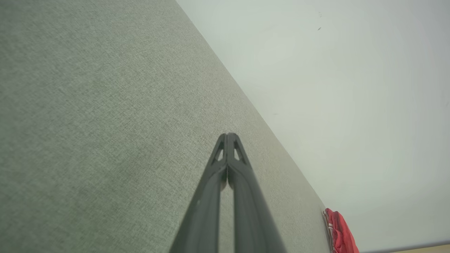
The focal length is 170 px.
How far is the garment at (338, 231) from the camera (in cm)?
50.2
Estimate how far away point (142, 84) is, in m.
0.218
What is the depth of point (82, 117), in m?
0.149
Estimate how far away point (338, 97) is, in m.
0.583
